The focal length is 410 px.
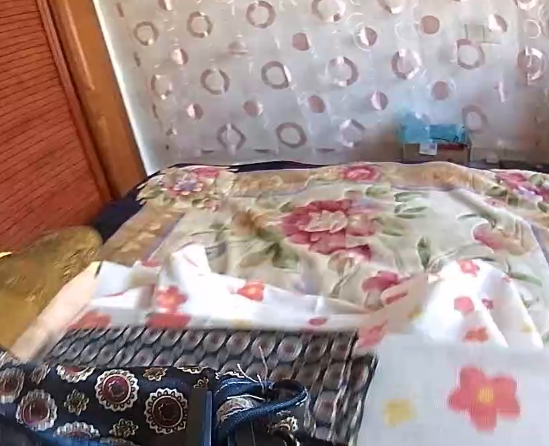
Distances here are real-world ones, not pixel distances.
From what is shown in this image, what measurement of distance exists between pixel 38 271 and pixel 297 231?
74.1cm

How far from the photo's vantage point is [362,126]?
2018mm

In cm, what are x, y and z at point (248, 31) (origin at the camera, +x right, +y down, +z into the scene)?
(-9.8, -97.0, 193.5)

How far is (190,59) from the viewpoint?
2.088 m

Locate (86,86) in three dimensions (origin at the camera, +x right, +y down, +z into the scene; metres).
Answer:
(-0.646, -0.515, 1.333)

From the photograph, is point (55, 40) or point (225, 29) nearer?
point (55, 40)

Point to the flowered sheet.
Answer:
[488,445]

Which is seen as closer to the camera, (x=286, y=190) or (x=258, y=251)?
(x=258, y=251)

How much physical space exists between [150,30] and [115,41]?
244mm

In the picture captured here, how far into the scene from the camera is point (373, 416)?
1.000ft

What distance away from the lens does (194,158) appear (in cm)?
238.5

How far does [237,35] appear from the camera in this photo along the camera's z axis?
1.962m

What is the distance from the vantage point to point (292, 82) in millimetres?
2016

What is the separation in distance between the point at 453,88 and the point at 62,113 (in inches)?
64.79

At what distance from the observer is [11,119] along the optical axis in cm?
104.6

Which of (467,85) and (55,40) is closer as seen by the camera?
(55,40)

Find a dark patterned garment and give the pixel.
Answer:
(32,405)

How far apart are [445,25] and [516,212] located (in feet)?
3.488

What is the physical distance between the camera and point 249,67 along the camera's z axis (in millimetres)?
2036
